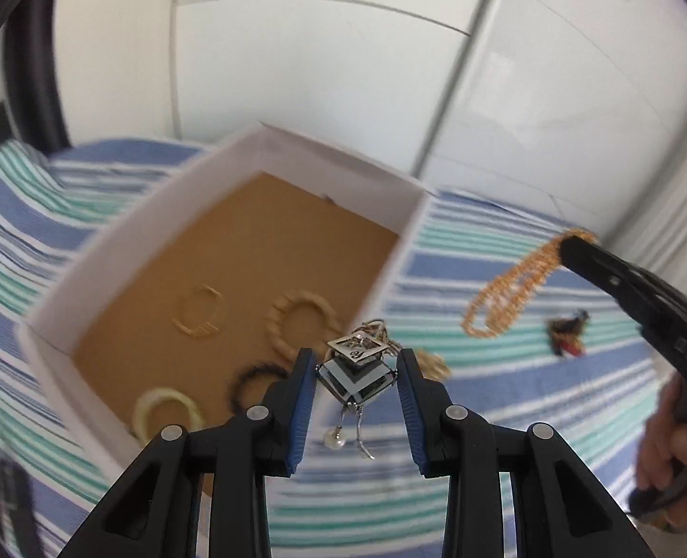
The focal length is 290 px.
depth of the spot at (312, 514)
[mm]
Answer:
219 mm
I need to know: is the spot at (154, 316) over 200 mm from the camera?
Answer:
Yes
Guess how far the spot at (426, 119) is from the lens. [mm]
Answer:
480 mm
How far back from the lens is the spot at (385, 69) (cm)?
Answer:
40.1 cm
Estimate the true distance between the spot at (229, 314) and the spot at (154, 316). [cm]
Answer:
9.9 cm
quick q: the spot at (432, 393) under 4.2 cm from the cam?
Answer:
No
